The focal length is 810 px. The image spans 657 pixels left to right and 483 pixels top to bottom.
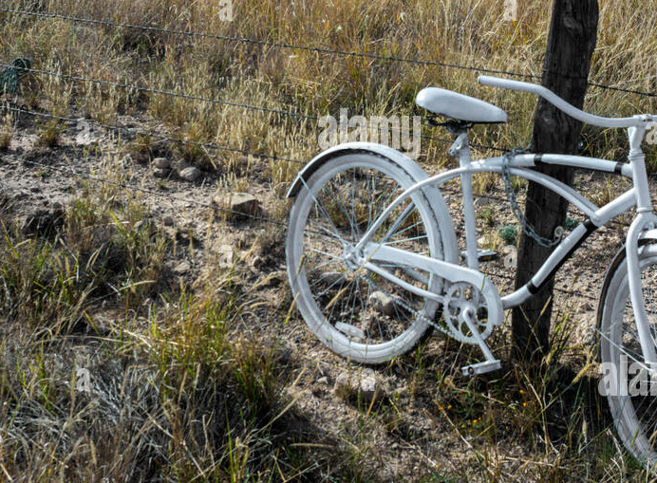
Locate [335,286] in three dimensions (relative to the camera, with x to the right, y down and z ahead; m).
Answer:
(0.04, 0.20, 3.73)

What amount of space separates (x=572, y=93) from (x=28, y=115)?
425cm

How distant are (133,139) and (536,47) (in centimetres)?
283

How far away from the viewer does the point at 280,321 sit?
355 cm

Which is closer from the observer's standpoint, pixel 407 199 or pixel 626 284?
pixel 626 284

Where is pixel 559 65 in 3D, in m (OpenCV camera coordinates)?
(0.81, -0.61, 2.75)

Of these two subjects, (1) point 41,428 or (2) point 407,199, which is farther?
(2) point 407,199

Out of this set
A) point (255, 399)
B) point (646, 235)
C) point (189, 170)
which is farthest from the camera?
point (189, 170)

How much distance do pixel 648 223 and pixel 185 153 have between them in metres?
3.24

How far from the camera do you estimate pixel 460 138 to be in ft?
9.29

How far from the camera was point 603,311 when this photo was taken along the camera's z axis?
106 inches

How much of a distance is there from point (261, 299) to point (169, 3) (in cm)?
416

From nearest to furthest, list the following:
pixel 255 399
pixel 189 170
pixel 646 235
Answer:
pixel 646 235, pixel 255 399, pixel 189 170

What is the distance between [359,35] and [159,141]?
1.76 metres

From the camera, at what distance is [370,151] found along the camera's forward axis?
307cm

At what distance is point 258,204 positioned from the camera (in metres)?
4.33

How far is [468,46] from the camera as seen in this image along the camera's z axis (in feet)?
18.5

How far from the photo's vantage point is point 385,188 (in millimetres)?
3529

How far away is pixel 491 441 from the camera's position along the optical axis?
2829 mm

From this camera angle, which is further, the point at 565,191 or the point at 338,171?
the point at 338,171

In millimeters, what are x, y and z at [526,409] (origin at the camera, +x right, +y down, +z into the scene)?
(695, 586, 2847)

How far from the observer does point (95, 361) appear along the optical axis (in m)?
2.98

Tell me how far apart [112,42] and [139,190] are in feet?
8.42
